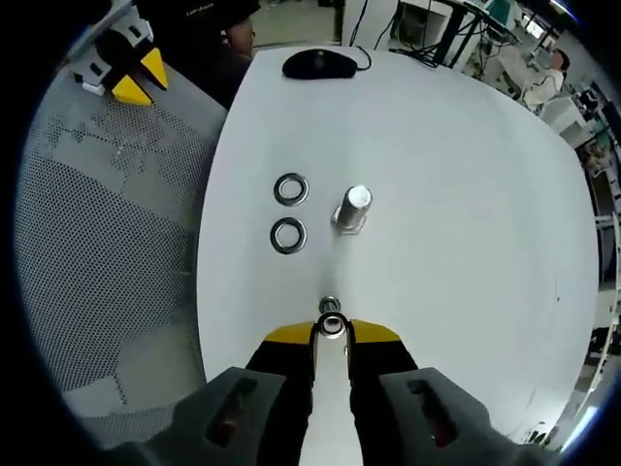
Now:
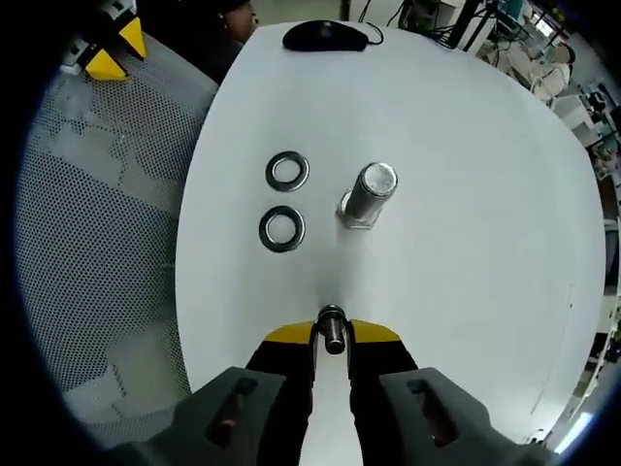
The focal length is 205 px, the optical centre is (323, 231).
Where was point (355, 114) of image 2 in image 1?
[345, 138]
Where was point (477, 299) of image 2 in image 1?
[457, 291]
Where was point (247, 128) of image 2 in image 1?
[256, 153]
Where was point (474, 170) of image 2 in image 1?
[451, 180]
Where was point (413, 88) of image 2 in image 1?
[397, 110]
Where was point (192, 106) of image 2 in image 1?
[206, 131]
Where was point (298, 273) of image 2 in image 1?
[302, 271]
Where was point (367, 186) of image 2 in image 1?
[350, 202]
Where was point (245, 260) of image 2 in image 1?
[259, 262]
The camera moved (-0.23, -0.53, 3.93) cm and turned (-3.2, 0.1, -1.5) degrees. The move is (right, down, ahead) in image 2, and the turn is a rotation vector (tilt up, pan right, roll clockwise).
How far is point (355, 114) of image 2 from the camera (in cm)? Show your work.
Same point in image 1: (345, 138)
Lens distortion: too large to triangulate
Depth by eye ≈ 16.9 cm
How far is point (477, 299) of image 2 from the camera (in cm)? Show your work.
Same point in image 1: (457, 291)
Lens distortion: too large to triangulate
Depth by eye ≈ 14.3 cm
